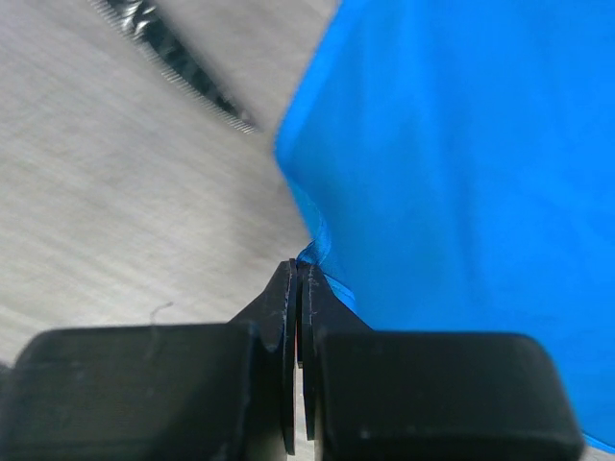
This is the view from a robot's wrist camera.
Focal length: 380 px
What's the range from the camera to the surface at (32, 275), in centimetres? 17.5
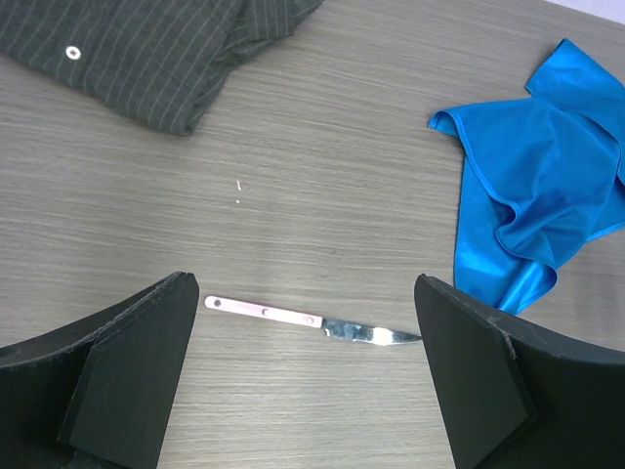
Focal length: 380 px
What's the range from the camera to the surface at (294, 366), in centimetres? 37.4
